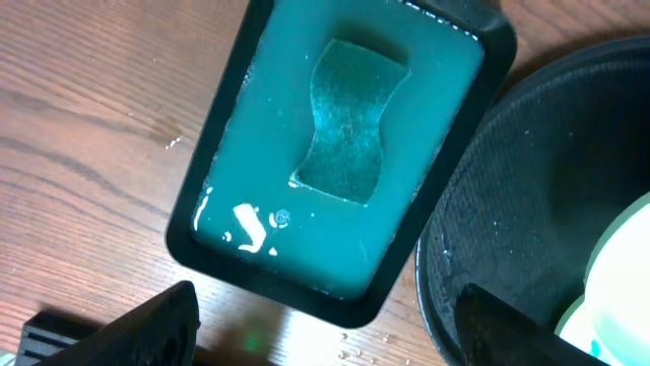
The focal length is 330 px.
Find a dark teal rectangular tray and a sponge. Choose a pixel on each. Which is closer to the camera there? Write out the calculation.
Dark teal rectangular tray: at (235, 164), depth ≈ 28.4 cm
Sponge: at (350, 122), depth ≈ 25.4 cm
Compare the depths: 25.4 < 28.4
Answer: sponge
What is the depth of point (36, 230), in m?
0.300
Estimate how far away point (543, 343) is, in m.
0.062
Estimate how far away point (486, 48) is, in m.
0.261
